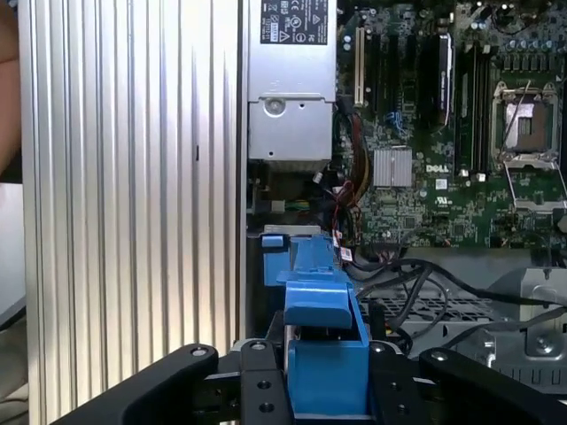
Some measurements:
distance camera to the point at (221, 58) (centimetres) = 42.1
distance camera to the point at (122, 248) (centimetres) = 42.4
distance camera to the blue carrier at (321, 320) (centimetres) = 10.9
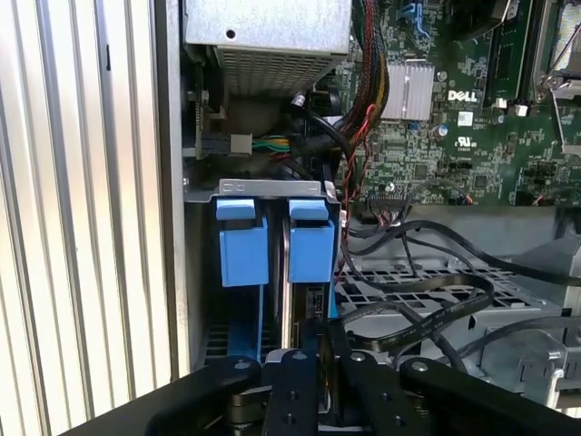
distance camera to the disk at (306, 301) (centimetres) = 17.4
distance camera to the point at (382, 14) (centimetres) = 27.5
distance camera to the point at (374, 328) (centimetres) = 24.3
